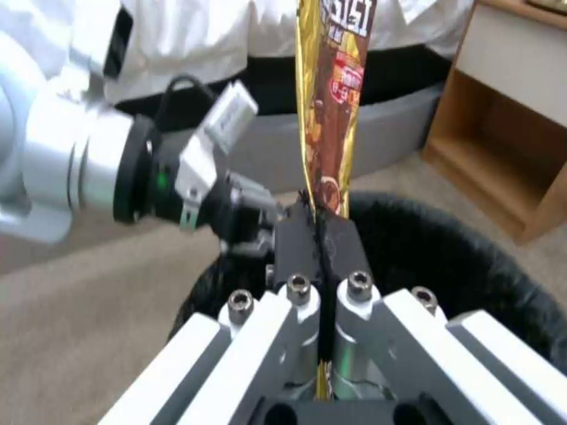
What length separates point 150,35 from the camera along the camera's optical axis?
0.539m

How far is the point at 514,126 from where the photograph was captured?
105.8cm

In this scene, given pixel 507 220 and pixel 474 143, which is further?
pixel 474 143

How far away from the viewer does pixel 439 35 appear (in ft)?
2.844

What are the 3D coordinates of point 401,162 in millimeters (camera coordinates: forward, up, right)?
(1086, 147, 436)

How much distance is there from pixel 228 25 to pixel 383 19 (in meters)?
0.433

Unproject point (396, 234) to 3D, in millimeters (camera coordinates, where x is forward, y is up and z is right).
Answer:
(262, -14, 100)

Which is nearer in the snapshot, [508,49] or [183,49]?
[183,49]

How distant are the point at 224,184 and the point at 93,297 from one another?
0.566 metres

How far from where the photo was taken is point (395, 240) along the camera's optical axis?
10.43 inches

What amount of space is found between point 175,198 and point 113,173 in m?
0.045

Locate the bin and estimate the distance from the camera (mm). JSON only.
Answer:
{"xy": [472, 265], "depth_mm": 212}

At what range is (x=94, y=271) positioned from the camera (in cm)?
67.5

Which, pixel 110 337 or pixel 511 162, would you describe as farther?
pixel 511 162

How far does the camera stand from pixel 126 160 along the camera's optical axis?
213 mm

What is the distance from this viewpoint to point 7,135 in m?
0.190

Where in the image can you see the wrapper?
[330, 118]

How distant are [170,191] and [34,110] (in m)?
0.094

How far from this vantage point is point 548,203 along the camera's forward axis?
0.820 m
